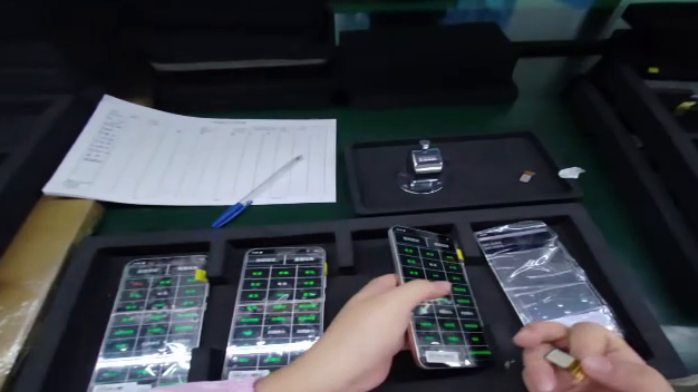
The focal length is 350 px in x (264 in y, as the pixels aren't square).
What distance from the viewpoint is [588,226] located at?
326 mm

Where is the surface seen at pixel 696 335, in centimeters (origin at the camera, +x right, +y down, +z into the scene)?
(30.8, 15.8, 25.8)

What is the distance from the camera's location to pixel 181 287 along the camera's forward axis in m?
0.32

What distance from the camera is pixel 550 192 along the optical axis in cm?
38.1

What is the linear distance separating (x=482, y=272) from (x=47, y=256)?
1.362ft

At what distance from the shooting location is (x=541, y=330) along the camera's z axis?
0.581ft

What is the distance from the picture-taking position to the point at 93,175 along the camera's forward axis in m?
0.43

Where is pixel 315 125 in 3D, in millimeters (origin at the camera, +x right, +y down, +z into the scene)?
(-44, -118, 543)

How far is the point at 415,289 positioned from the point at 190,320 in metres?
0.20

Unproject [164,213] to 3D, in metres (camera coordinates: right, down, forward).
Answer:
(-0.205, 0.030, 0.421)

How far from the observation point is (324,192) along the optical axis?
16.65 inches

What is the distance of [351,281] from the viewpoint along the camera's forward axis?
1.018 feet

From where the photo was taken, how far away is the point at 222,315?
0.29 m

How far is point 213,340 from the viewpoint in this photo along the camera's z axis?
269 millimetres

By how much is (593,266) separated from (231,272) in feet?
1.09
